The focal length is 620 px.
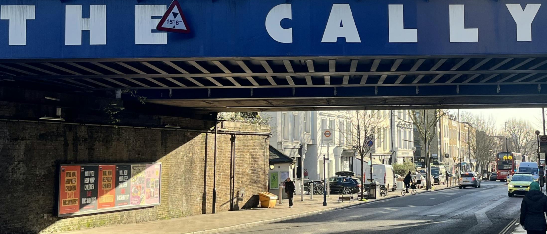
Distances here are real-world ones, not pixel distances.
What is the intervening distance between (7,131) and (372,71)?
33.9 feet

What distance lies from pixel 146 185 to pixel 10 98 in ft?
23.5

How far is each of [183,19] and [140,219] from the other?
38.6ft

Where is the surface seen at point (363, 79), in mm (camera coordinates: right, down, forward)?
(2667, -1127, 18468)

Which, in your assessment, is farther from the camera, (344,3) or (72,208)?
(72,208)

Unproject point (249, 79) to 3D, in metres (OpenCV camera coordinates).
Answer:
(-0.70, -1.11, 18.29)

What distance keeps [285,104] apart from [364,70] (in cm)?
776

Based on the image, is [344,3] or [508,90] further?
[508,90]

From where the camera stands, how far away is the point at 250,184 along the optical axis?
102 feet

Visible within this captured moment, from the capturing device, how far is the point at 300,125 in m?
52.0

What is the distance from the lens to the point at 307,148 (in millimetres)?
54553

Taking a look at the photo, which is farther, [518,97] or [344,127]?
[344,127]

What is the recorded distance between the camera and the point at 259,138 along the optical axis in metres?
31.8

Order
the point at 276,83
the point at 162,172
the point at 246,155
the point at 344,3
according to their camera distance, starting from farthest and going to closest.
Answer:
the point at 246,155 > the point at 162,172 > the point at 276,83 > the point at 344,3

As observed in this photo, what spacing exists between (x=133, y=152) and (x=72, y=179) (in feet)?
11.2

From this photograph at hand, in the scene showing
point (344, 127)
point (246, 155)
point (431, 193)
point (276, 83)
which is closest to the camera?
point (276, 83)

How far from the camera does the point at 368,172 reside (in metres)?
50.4

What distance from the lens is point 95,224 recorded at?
2137cm

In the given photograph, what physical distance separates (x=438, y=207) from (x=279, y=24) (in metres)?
20.4

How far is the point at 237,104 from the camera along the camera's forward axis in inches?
949

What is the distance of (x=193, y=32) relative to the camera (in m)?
14.0

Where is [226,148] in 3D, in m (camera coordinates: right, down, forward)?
(-2.15, 1.48, 29.06)

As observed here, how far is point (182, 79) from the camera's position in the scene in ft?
61.5
